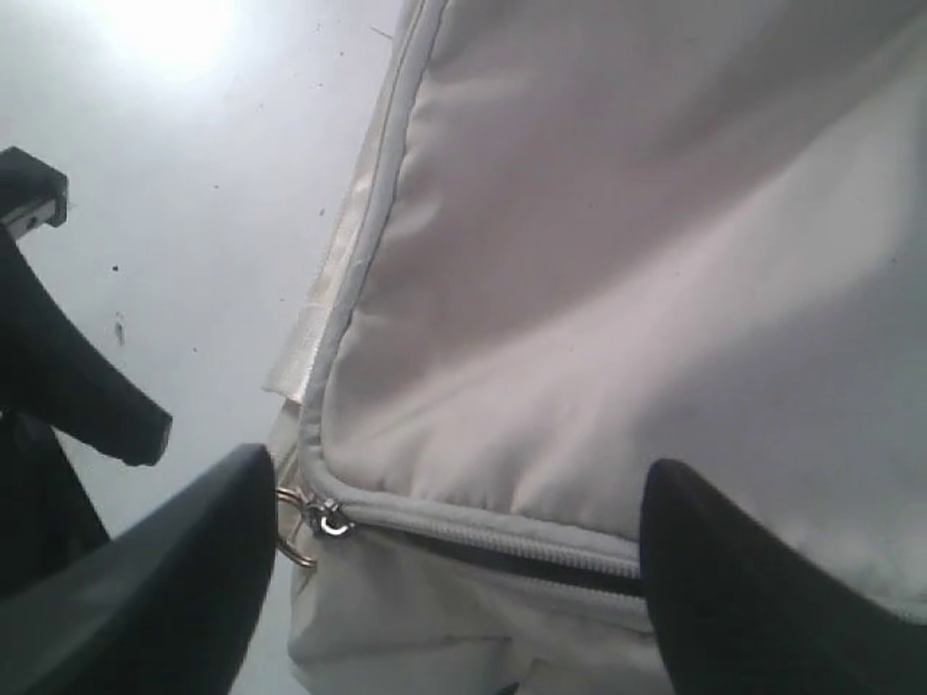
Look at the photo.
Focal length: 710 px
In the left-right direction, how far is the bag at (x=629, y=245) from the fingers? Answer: 61 mm to the right
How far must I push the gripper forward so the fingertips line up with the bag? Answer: 144 mm
